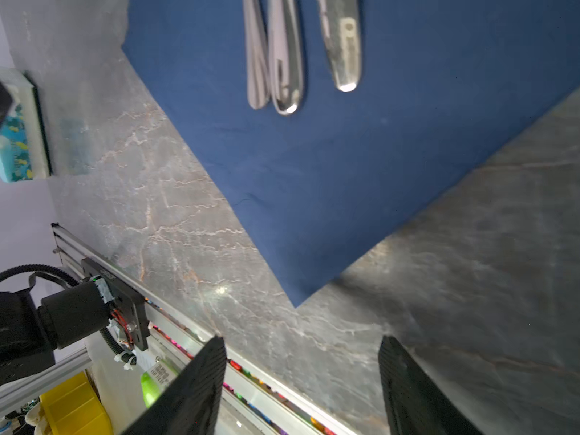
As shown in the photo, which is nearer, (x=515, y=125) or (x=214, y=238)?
(x=515, y=125)

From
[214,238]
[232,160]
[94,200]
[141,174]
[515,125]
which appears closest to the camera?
[515,125]

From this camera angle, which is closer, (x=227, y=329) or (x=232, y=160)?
(x=232, y=160)

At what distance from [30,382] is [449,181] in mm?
861

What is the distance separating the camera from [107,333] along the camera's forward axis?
385mm

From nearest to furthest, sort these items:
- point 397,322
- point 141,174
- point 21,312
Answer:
1. point 397,322
2. point 141,174
3. point 21,312

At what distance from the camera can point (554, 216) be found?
6.3 cm

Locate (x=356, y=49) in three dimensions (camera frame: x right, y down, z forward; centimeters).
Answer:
(2.3, -5.4, 8.2)

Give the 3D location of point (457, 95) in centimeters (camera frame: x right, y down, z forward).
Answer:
(4.9, -3.4, 6.8)

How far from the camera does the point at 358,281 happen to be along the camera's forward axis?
107mm

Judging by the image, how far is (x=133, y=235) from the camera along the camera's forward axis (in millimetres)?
265

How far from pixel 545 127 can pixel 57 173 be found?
571 millimetres

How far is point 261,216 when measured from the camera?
13.4 cm

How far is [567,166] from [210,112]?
14.8 cm

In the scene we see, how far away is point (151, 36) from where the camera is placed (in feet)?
0.513

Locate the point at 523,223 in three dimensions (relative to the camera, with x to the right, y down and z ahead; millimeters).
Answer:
(68, 2, 68)

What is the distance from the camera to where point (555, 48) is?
5.4cm

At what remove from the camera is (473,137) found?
0.224ft

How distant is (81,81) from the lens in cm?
25.8

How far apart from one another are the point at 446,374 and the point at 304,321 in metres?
0.067

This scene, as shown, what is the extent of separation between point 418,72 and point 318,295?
97 millimetres

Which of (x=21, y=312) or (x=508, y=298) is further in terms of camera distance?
(x=21, y=312)
